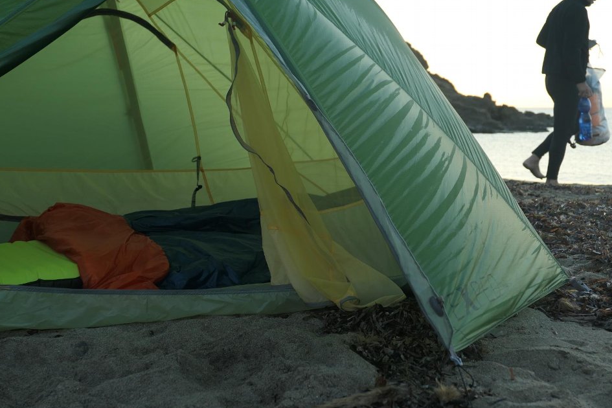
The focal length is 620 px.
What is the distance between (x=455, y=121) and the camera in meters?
2.73

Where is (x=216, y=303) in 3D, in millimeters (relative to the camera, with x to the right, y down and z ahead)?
(-358, 398, 2484)

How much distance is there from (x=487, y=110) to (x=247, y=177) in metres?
26.5

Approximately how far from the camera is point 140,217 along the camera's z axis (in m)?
3.36

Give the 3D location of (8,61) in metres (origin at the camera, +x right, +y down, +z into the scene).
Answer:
(-1.02, -0.49, 2.13)

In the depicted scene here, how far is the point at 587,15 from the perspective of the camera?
15.0 ft

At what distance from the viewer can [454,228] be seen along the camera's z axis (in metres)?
2.18

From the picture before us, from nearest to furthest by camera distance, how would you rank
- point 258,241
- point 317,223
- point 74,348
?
point 74,348 < point 317,223 < point 258,241

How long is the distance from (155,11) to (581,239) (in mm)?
2818

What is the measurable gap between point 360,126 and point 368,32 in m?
0.66

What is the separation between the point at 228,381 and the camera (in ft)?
6.42

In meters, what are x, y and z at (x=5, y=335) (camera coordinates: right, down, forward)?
(-1.10, 0.48, 2.29)

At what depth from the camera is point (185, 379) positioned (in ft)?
6.45

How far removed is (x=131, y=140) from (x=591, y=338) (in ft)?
9.22

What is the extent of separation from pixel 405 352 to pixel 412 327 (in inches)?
8.9

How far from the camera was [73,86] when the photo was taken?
11.9 ft

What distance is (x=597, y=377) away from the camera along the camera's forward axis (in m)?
1.86

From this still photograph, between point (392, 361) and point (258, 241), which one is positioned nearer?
point (392, 361)

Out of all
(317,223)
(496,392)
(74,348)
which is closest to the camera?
(496,392)

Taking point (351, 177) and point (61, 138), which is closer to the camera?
point (351, 177)

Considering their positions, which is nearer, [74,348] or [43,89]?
[74,348]

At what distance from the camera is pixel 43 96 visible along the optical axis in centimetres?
353

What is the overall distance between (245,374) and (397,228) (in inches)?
26.9
